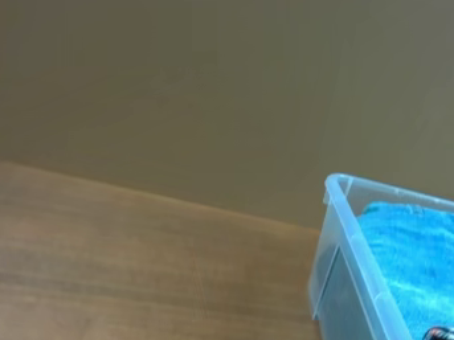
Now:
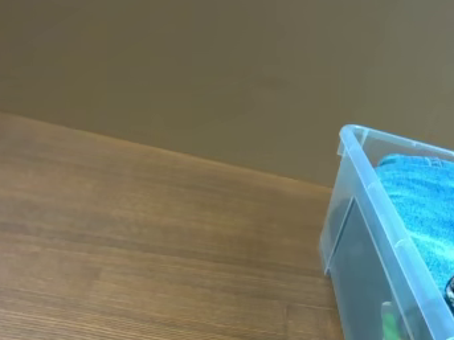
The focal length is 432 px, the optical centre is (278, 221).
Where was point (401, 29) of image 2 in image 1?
[382, 83]
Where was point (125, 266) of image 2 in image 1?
[117, 315]
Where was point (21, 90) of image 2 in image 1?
[19, 140]
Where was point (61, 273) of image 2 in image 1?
[55, 323]
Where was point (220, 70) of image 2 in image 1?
[211, 121]
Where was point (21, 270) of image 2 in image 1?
[16, 322]
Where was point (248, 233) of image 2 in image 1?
[238, 279]
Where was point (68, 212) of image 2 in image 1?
[62, 261]
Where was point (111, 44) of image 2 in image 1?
[107, 97]
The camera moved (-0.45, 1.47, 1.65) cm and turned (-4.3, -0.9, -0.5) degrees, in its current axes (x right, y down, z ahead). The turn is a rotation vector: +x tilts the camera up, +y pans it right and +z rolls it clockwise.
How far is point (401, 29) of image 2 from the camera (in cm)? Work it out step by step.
In image 1: (382, 83)
Lens distortion: small
Corrected for the turn = (382, 83) rotated by (4.3, 0.9, 0.5) degrees = (394, 47)
Disparity in y = 47 - 29 = 18 px
Pixels from centre = 47 - 221 = -174 px
Depth = (focal length · move down - pixels from centre · move ahead) / disparity = (432 · 1.47 - (-174) · 1.65) / 18 = (635.04 - (-287.1)) / 18 = 922.14 / 18 = 51.2 cm
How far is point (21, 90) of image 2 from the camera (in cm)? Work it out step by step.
In image 1: (19, 140)
Lens distortion: small
Corrected for the turn = (19, 140) rotated by (4.3, 0.9, 0.5) degrees = (25, 105)
Disparity in y = 105 - 90 = 15 px
Pixels from centre = 105 - 221 = -116 px
Depth = (focal length · move down - pixels from centre · move ahead) / disparity = (432 · 1.47 - (-116) · 1.65) / 15 = (635.04 - (-191.4)) / 15 = 826.44 / 15 = 55.1 cm
